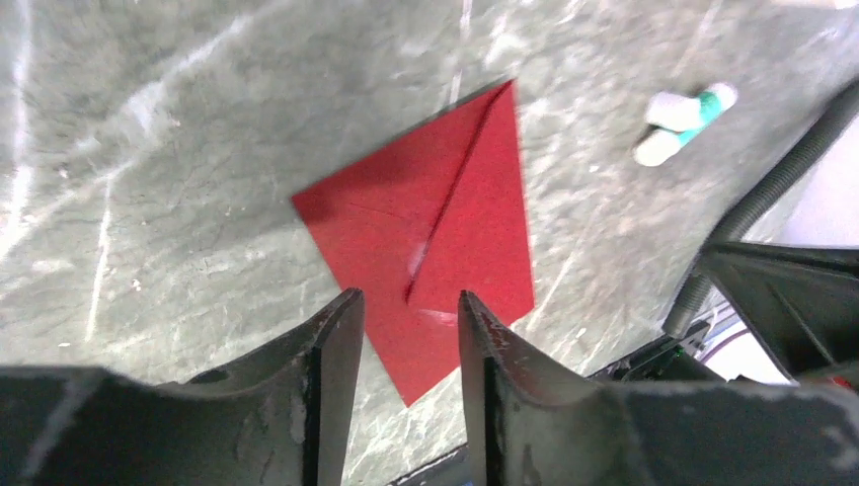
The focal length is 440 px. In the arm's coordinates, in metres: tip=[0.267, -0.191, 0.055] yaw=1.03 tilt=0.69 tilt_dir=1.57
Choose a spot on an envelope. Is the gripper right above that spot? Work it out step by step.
Envelope: at (412, 218)
Going straight down, the gripper lands at: (344, 233)
Gap right in the image ≈ 0.034 m
Gap up in the image ≈ -0.002 m
Image right, in the arm's axes = (cos(yaw), sin(yaw)) = (cos(1.03), sin(1.03)) = (0.515, 0.857)
Image up, in the arm's axes = (-sin(yaw), cos(yaw)) = (-0.857, 0.515)
Move = gap right × image right + gap up × image up = 0.034 × (0.515, 0.857) + (-0.002) × (-0.857, 0.515) = (0.019, 0.028) m
Target = tip + move = (0.267, -0.191) + (0.019, 0.028) = (0.286, -0.163) m
Distance to move = √(0.019² + 0.028²) = 0.034 m
Lined up (within 0.02 m)? 0.034 ≥ 0.02, so no
